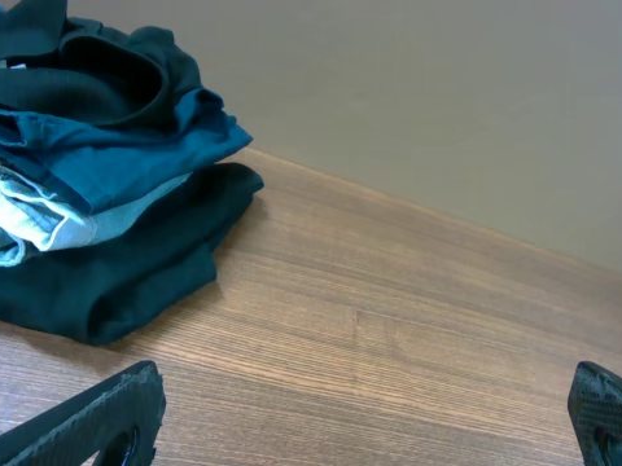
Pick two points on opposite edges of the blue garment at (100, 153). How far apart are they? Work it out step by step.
Real span: about 19.4 cm
Endpoints: (5, 161), (248, 143)
Apparent span = sqrt((248 - 5)^2 + (161 - 143)^2) = 244 px
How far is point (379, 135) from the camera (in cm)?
59.4
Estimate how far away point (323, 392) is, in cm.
30.0
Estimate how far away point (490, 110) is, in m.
0.576
